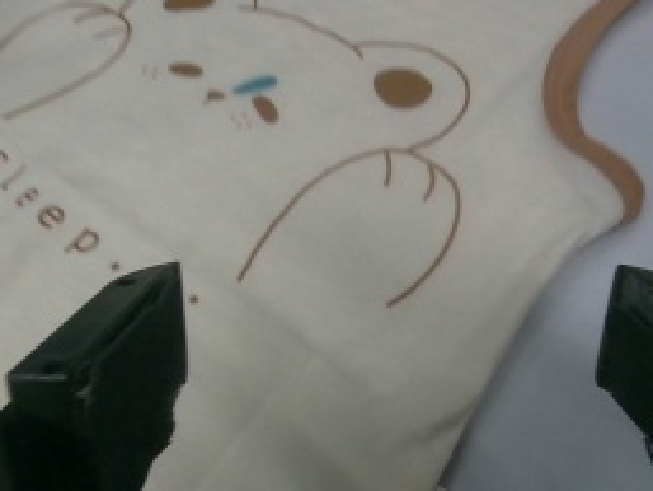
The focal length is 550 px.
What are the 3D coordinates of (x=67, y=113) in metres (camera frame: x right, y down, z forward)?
(-0.094, -0.048, 0.204)

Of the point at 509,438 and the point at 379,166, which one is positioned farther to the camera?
the point at 379,166

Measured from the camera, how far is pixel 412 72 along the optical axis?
203 mm

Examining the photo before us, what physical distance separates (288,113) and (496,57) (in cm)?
8.0

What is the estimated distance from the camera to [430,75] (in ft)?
0.659

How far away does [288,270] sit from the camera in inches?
6.11

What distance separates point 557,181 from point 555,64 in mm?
57

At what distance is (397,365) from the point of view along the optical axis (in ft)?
0.445

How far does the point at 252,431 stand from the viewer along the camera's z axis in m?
0.128

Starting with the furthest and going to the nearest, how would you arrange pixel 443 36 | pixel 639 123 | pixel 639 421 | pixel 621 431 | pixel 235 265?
pixel 443 36
pixel 639 123
pixel 235 265
pixel 621 431
pixel 639 421

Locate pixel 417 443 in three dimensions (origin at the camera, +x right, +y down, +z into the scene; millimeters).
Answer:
(21, 45, 124)

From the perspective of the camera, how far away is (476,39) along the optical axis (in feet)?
0.695

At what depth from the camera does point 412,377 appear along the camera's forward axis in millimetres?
133

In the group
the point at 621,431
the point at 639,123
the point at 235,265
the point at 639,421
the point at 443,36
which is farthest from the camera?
the point at 443,36

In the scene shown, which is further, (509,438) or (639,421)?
(509,438)

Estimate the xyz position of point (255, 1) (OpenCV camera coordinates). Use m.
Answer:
(-0.030, -0.104, 0.239)

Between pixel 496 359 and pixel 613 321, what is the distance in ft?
0.156

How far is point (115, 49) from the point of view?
22.6 cm

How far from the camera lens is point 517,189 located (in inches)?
6.52

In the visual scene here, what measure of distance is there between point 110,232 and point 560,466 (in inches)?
5.42

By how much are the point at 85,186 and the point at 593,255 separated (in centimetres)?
15.6

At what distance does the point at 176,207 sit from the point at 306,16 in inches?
4.20
